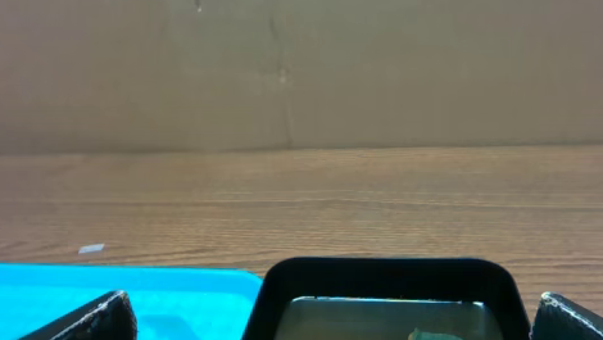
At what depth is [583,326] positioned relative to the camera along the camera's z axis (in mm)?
74

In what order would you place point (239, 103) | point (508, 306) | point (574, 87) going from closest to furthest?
point (508, 306) < point (574, 87) < point (239, 103)

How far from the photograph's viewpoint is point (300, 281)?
0.35 m

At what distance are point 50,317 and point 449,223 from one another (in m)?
0.39

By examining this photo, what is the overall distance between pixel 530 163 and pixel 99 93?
0.66 metres

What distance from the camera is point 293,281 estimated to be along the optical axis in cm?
34.9

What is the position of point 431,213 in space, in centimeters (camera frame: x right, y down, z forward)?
(14.4, 4.8, 45.1)

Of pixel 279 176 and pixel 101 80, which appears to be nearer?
pixel 279 176

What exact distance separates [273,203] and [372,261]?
20.7 centimetres

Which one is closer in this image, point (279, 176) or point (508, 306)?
point (508, 306)

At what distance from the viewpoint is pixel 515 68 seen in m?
0.54

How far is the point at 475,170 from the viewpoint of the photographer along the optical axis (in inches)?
20.82

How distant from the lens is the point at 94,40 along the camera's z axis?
2.117ft

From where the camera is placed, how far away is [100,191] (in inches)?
23.84

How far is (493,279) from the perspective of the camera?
1.002ft

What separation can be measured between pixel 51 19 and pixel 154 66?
167 mm

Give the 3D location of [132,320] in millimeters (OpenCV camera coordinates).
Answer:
(-39, 35, 100)

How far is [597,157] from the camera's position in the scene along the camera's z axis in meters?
0.52

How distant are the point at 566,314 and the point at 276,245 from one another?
370mm

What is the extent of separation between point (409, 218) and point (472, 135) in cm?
22.2

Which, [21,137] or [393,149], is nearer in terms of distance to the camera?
[393,149]

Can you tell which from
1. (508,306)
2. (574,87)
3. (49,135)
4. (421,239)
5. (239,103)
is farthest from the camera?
(49,135)

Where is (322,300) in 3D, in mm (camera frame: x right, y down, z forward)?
(19, 109, 350)
